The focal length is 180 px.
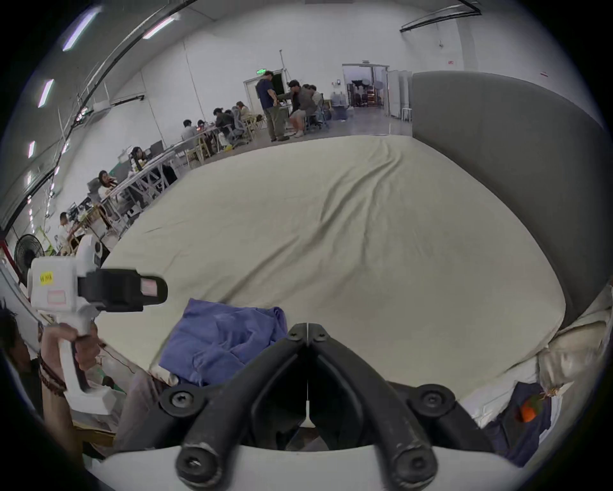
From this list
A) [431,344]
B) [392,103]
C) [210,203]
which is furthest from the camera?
[392,103]

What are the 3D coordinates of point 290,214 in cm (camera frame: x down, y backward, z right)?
(-9.3, -53.1, -4.7)

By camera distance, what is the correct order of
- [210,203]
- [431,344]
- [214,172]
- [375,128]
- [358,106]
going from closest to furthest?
[431,344] < [210,203] < [214,172] < [375,128] < [358,106]

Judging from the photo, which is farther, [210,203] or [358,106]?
[358,106]

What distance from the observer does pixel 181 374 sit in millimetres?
208

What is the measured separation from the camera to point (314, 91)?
3.110m

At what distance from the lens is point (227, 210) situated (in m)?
0.628

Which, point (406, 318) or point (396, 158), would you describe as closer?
point (406, 318)

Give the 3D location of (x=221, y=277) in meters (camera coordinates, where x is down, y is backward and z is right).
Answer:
(0.076, -0.396, -0.201)

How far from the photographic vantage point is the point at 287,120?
356.8 cm

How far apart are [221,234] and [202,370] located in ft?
1.320

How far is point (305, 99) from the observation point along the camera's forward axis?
10.014 feet

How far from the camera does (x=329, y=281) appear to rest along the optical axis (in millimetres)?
347

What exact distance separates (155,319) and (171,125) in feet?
29.626

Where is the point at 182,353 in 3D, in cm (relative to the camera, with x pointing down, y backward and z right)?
(19.1, -23.4, -22.0)

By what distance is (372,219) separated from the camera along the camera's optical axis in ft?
1.495

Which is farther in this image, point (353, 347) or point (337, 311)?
point (337, 311)

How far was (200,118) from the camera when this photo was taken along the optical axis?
17.263 feet

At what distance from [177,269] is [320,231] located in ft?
1.403

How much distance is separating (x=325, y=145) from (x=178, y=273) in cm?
103.8

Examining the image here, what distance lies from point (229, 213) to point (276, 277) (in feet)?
1.191

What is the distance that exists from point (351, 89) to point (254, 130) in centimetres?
405.5

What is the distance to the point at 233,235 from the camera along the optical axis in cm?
50.8
